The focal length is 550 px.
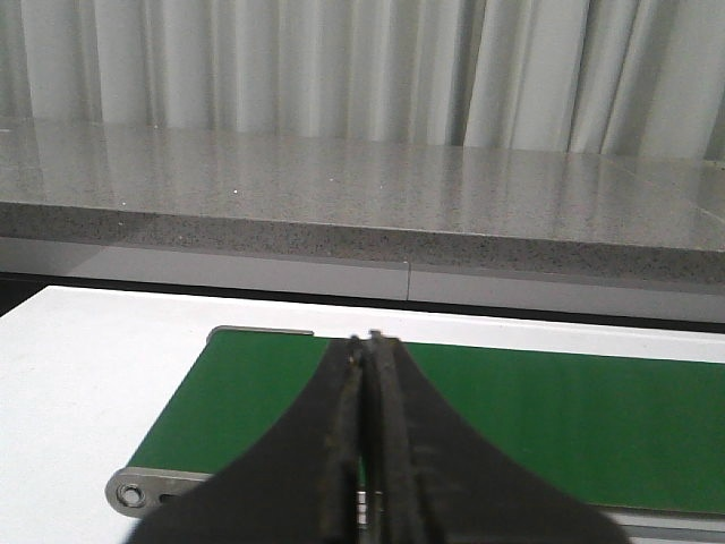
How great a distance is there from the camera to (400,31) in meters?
1.129

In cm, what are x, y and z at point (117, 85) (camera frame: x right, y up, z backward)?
(-49.1, 32.2, -111.7)

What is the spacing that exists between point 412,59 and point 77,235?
0.782 meters

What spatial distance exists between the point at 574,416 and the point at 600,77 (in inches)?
37.71

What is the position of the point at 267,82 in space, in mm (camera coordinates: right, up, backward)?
(-201, 346, -1171)

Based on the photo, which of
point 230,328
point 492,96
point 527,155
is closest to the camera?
point 230,328

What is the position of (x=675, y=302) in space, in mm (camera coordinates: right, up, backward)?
(336, -59, -603)

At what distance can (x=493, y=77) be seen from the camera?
3.749ft

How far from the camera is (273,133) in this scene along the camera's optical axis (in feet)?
3.934

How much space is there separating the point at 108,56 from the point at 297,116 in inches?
15.01

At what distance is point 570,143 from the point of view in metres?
1.178

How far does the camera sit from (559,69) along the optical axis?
1.117m

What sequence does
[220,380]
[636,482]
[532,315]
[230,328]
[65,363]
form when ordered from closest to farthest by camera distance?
[636,482] → [220,380] → [230,328] → [65,363] → [532,315]

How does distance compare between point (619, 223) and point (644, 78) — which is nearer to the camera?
point (619, 223)

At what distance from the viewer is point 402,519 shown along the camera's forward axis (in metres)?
0.069

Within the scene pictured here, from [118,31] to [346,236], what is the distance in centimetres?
78.1

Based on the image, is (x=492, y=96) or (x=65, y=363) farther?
(x=492, y=96)

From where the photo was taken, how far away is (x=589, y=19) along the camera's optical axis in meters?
1.105

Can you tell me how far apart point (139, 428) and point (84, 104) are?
0.965m

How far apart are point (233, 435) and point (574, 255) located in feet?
1.356

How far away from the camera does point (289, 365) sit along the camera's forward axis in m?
0.381

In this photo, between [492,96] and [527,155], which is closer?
[527,155]

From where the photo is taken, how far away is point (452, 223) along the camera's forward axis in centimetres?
61.7
